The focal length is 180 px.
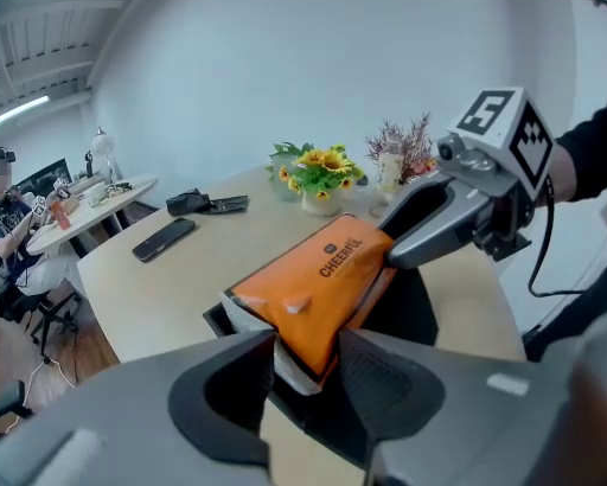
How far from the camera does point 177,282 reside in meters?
0.29

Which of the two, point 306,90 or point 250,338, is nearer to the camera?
point 250,338

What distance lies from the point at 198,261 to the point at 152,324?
0.500 ft

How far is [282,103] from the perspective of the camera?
2.756 ft

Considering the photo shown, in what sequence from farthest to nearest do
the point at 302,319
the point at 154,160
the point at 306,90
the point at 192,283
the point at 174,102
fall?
the point at 154,160 → the point at 174,102 → the point at 306,90 → the point at 192,283 → the point at 302,319

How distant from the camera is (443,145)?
13.5 centimetres

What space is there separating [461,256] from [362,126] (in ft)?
2.38

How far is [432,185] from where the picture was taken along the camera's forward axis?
158 mm

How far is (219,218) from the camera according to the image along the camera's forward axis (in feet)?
1.58

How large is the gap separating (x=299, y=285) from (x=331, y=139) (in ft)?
3.10

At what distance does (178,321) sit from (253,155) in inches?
44.32

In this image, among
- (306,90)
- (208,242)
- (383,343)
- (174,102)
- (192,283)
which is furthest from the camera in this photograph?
(174,102)

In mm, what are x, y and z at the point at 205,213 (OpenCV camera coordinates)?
(-297, -89, 503)

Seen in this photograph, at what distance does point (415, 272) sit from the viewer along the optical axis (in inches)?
7.57

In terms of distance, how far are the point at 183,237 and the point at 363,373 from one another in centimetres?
47.8

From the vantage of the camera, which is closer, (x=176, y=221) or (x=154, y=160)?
(x=176, y=221)

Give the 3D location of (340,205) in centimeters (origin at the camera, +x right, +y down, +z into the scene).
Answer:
(11.1, -11.2, 52.0)

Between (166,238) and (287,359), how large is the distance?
443mm

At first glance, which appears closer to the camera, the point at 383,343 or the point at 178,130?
the point at 383,343

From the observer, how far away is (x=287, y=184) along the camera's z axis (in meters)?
0.55

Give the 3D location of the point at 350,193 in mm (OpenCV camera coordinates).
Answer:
(173, -183, 639)

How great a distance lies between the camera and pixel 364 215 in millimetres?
514

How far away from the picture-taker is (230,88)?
0.89 metres
